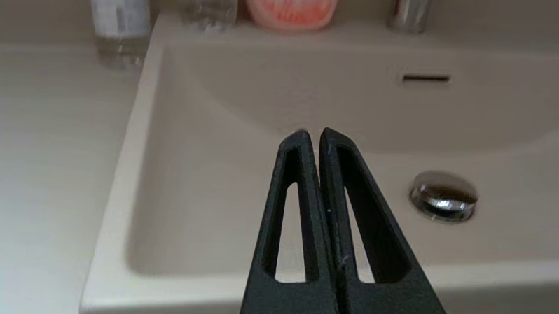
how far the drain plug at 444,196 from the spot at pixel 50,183 14.0 inches
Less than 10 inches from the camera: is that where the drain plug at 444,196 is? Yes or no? No
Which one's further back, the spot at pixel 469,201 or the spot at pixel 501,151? The spot at pixel 501,151
